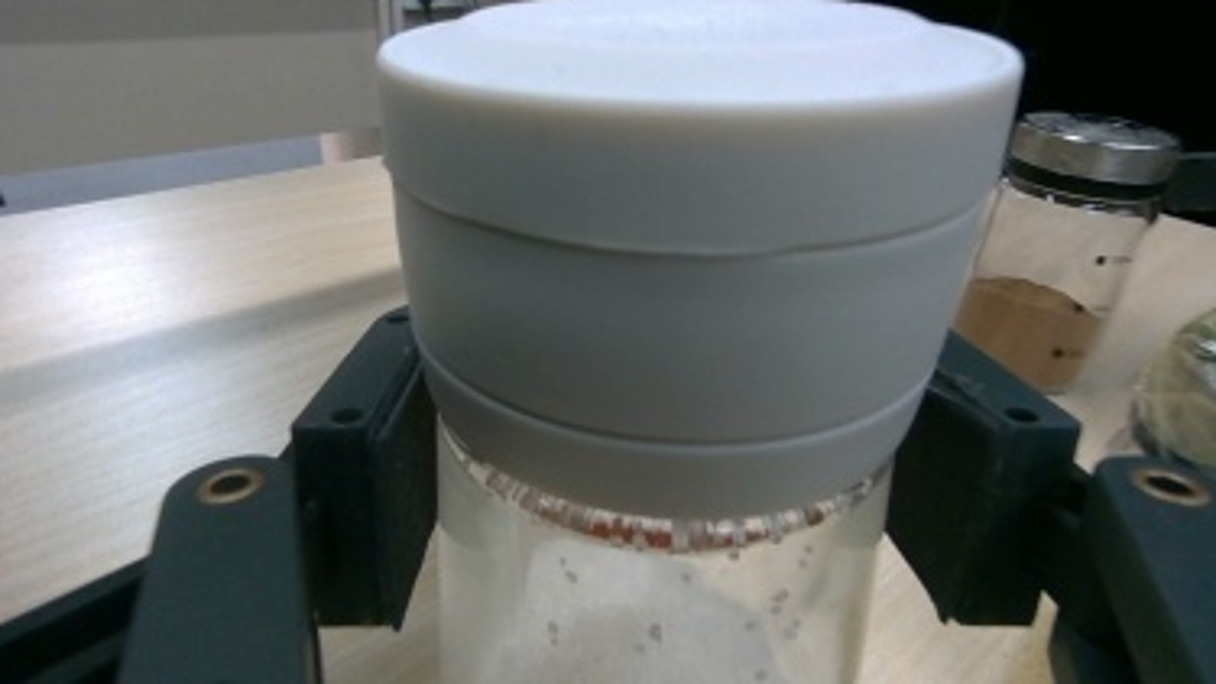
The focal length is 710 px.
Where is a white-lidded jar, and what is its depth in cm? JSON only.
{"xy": [698, 166], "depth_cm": 4.8}
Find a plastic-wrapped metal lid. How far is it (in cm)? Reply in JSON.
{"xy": [1113, 150], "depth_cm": 25.4}
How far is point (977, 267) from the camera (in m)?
0.306
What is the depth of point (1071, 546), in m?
0.068
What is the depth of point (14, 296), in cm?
33.2
